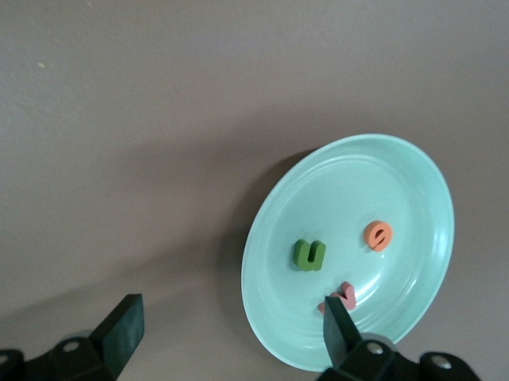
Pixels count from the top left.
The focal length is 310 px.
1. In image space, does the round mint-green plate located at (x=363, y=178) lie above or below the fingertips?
above
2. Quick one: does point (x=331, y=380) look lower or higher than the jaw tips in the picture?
lower
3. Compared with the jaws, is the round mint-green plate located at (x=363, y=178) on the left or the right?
right
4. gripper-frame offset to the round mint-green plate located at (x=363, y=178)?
right 9.9 cm, up 6.0 cm and forward 9.4 cm
